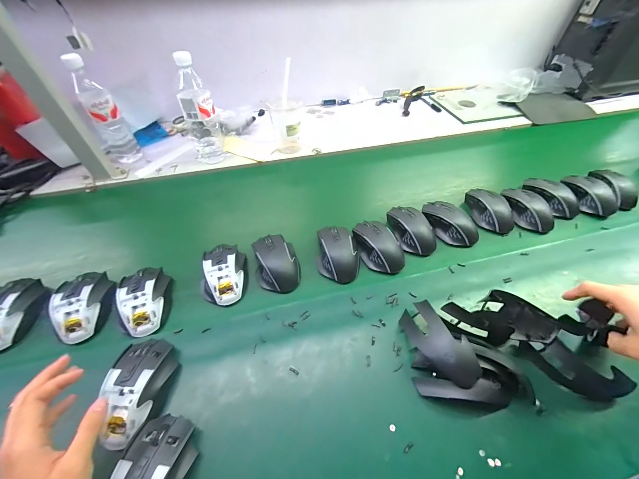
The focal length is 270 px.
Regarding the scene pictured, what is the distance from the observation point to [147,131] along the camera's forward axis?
700 mm

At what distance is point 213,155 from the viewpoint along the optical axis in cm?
66.3

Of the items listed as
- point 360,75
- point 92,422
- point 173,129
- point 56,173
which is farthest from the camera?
point 360,75

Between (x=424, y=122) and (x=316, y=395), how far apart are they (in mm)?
800

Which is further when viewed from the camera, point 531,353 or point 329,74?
point 329,74

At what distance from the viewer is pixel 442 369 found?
1.075ft

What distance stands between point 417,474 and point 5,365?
1.878 ft

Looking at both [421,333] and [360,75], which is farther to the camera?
[360,75]

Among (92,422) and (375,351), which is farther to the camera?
(375,351)

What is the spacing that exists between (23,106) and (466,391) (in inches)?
40.53

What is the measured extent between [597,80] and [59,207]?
151.5cm

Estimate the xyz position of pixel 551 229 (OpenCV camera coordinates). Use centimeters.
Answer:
(45.5, -2.0, 52.8)

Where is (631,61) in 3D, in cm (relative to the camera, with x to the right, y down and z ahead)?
(91.6, -52.2, 79.0)

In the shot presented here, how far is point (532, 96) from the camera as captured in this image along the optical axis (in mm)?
868

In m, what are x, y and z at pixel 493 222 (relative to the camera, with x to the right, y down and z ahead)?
(0.339, -0.033, 0.525)

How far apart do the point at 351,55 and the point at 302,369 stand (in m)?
0.857

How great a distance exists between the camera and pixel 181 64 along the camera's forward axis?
0.530 metres

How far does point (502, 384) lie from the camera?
1.085ft

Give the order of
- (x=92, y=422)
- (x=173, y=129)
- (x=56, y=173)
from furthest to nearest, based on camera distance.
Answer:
1. (x=173, y=129)
2. (x=56, y=173)
3. (x=92, y=422)

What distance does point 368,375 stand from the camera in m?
0.359

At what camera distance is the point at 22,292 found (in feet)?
1.318

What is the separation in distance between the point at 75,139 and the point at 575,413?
37.55 inches

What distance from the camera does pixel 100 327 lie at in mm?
400
